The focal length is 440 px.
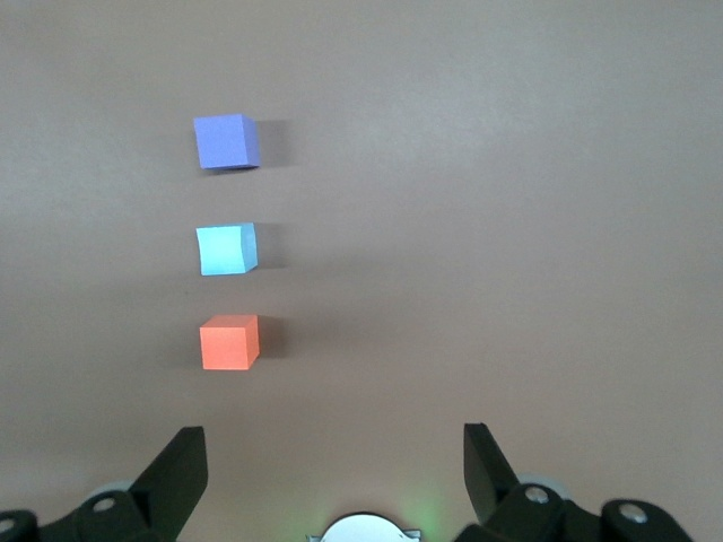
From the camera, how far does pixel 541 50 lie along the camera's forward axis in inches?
21.65

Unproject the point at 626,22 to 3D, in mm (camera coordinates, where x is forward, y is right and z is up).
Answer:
(540, 327, 313)

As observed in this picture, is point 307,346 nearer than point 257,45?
No

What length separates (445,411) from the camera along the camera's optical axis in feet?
2.164

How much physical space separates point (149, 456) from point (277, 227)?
0.428 m

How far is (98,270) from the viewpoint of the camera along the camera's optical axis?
63.0 cm

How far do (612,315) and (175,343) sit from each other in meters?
0.639

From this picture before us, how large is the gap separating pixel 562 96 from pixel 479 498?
0.570 m

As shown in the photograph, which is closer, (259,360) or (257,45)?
(257,45)

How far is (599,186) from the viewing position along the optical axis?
0.583 metres

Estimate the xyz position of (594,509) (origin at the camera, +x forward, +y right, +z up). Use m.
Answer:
(0.687, 0.366, -0.376)

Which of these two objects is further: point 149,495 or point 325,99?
point 325,99

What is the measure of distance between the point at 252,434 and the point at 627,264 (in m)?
0.605

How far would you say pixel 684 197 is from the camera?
582mm

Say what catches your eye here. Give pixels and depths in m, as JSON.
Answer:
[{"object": "orange block", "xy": [229, 342], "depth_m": 0.583}, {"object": "blue block", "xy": [226, 250], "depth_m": 0.551}, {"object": "purple block", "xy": [226, 142], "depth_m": 0.527}]

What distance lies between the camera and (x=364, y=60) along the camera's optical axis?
559 mm

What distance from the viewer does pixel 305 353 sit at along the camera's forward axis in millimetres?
647

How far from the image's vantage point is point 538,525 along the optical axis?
9.3cm
